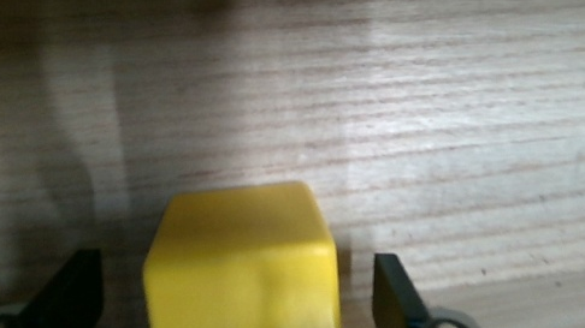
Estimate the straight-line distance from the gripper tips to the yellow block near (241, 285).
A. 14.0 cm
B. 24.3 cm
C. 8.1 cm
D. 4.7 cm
D
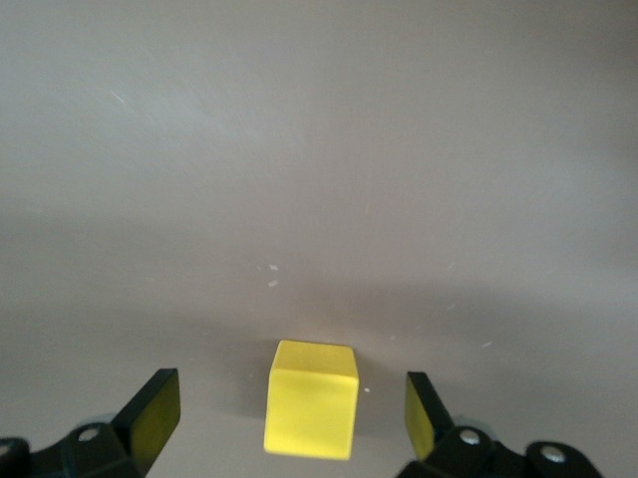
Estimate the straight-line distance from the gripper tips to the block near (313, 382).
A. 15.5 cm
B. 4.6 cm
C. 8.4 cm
B
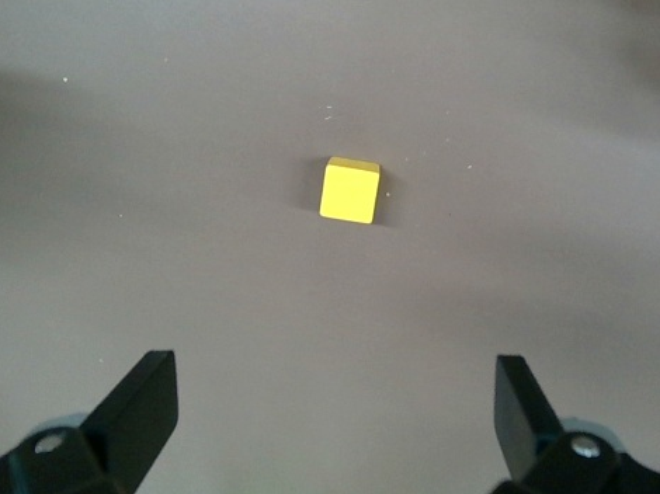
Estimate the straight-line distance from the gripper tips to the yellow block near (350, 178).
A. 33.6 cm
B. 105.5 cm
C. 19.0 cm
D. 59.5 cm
A
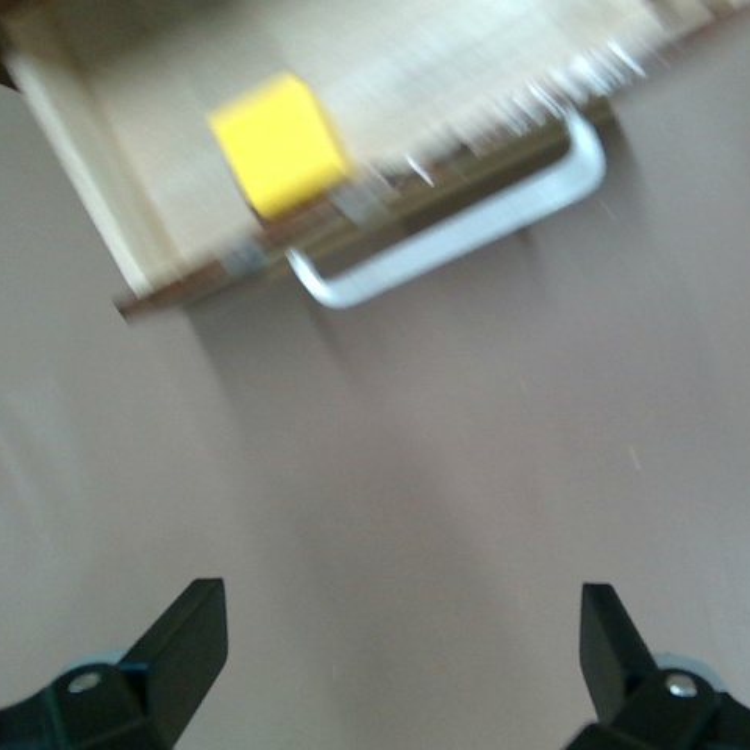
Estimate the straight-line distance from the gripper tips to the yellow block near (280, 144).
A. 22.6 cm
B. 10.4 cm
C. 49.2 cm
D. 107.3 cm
A
